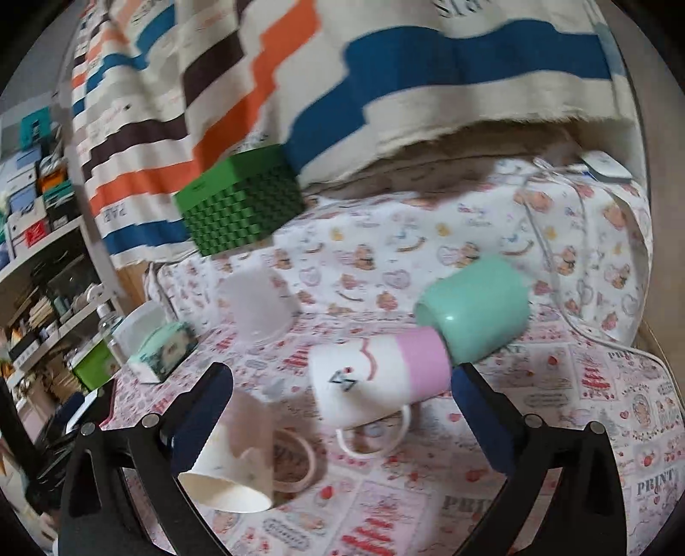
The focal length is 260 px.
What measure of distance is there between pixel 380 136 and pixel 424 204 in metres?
0.102

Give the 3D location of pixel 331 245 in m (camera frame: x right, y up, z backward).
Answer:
(-0.015, 0.057, -0.347)

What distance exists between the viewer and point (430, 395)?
0.202m

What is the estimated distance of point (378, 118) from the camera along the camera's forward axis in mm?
188

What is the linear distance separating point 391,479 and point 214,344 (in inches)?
15.29

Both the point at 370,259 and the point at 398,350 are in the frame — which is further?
the point at 370,259

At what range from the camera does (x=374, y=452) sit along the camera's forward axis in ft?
0.574

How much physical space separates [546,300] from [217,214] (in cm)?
48.3

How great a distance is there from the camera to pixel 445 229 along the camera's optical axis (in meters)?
0.278

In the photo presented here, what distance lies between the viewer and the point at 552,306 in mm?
252

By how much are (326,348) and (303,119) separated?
11.26 inches

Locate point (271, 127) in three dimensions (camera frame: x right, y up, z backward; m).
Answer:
(-0.117, 0.267, -0.364)

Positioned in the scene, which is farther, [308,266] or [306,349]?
[308,266]

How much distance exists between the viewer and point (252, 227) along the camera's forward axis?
0.356 m

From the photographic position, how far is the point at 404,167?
362 mm

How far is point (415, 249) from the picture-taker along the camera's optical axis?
0.308 m

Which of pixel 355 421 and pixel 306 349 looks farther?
pixel 306 349

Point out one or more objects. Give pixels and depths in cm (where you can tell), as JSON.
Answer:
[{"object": "green checkered box", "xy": [240, 205], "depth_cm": 34.1}, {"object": "pink-and-cream paper cup", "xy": [233, 460]}, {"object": "frosted plastic cup", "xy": [257, 304], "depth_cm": 38.7}, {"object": "white-and-pink mug", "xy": [377, 381], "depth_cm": 18.6}, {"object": "mint green cup", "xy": [475, 308], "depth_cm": 20.3}, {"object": "tissue box", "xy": [163, 351], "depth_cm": 38.2}]
